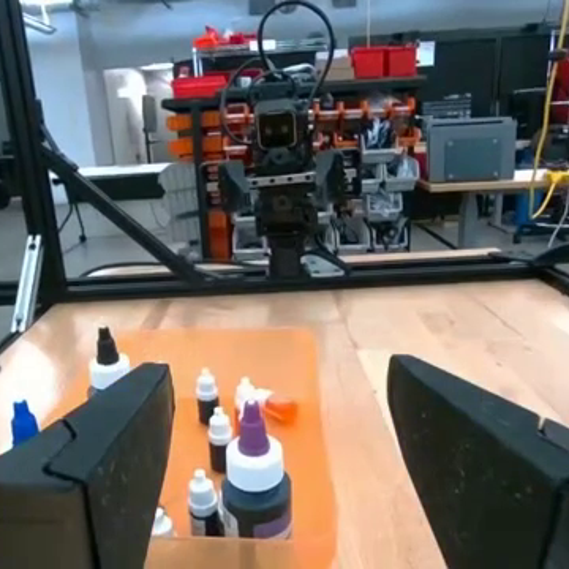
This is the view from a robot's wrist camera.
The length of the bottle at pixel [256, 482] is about 6.4 cm.
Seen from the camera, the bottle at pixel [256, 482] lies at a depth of 23.5 cm.
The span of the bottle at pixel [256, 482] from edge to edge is 2.6 cm.
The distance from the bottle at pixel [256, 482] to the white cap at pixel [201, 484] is 7.8 cm.
